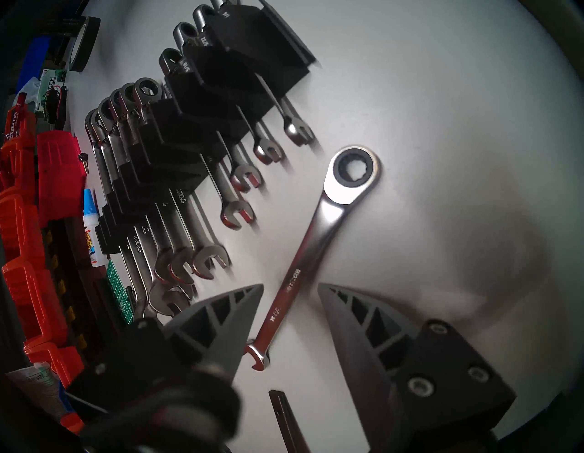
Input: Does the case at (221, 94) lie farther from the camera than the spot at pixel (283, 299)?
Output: no
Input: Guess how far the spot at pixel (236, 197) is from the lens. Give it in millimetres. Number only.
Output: 131
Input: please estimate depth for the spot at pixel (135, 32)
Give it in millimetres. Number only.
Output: 180
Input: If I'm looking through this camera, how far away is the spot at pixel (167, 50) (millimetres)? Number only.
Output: 130
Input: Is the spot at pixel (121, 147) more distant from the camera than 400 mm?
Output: no
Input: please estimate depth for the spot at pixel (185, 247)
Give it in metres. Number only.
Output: 0.151
